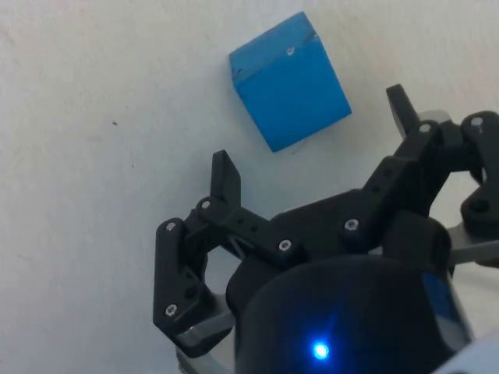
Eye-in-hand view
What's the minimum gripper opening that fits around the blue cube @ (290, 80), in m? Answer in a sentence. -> The physical width of the blue cube @ (290, 80) comes out to 0.049m.
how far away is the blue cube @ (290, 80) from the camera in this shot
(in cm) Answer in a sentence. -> In this image, the depth of the blue cube @ (290, 80) is roughly 24.8cm.
